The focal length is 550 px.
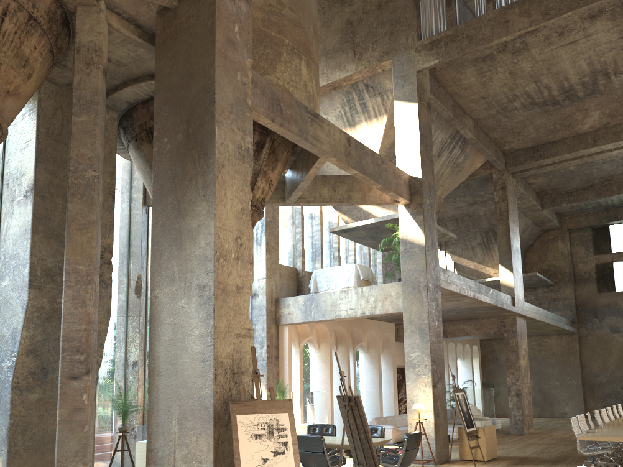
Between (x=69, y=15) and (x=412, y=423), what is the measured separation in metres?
9.39

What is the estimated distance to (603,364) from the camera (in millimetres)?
23987

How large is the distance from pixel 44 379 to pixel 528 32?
1202cm

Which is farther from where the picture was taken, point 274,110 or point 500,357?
point 500,357

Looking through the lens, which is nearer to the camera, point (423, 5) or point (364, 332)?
point (423, 5)

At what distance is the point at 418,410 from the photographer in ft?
36.9

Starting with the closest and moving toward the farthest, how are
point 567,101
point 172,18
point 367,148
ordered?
1. point 172,18
2. point 367,148
3. point 567,101

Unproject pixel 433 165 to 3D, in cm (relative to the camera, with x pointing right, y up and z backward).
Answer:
(284, 156, -1310)

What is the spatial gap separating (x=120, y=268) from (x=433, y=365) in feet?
99.5

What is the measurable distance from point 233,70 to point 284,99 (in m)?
2.38

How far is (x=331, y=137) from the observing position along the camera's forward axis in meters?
10.1

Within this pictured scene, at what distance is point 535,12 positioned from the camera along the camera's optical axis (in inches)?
463

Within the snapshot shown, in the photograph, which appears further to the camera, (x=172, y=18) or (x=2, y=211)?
(x=2, y=211)

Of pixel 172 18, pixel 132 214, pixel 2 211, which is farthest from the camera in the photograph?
pixel 132 214

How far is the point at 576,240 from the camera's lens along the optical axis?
25959mm

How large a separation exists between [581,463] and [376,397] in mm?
7901

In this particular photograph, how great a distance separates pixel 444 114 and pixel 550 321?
10145mm

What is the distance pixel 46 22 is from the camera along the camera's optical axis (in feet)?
22.8

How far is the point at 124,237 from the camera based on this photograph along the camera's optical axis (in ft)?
126

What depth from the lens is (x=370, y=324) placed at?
709 inches

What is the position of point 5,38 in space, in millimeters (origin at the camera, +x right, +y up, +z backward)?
(-3430, 2154, -6488)

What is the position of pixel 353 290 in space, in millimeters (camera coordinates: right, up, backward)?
(1029, -1400, -13325)

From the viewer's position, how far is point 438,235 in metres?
16.9
